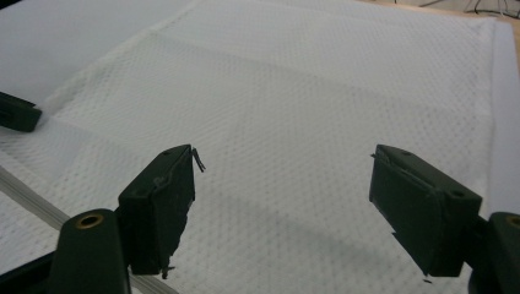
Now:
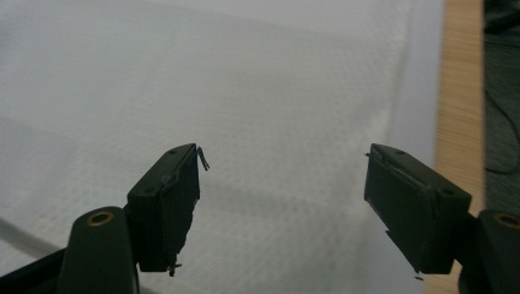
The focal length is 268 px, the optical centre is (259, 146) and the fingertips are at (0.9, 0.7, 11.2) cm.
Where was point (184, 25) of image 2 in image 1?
[272, 79]
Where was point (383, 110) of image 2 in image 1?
[479, 180]
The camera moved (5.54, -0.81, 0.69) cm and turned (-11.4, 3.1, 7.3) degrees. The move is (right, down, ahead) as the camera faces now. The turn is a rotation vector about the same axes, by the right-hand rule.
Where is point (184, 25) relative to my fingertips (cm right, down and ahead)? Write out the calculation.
In image 1: (272, 79)
Lens distortion: small
Without the rotation = (272, 79) rotated by (11.4, -3.1, -7.3) degrees = (245, 18)
Shift in x = 245 - 184 = 61 px
Pixels from centre = 245 - 259 = -14 px
Depth = (focal length * move right - pixels from centre * move ahead) / shift = (268 * 5.54 - (-14) * 0.69) / 61 = (1484.72 - (-9.66)) / 61 = 1494.38 / 61 = 24.5 cm
Right of the camera ~ -6.9 cm
Down from the camera ~ -11.2 cm
Offset = (right, down, depth) - fingertips = (-6.9, -11.2, 24.5) - (0.9, 0.7, 11.2) = (-7.8, -11.9, 13.3) cm
Between the fingers? no
